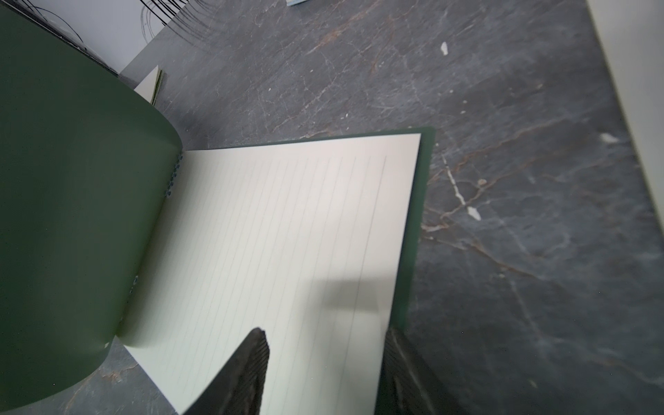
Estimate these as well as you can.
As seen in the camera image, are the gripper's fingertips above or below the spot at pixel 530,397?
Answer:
above
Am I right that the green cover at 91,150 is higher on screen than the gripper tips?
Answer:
yes
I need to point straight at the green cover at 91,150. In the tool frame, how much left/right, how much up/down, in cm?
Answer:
16.6 cm left; 4.8 cm up
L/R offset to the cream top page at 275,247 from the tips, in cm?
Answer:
3.2 cm left
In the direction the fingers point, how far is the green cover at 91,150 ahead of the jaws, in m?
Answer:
about 0.098 m
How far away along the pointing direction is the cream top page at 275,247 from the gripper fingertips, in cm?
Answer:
about 5.7 cm
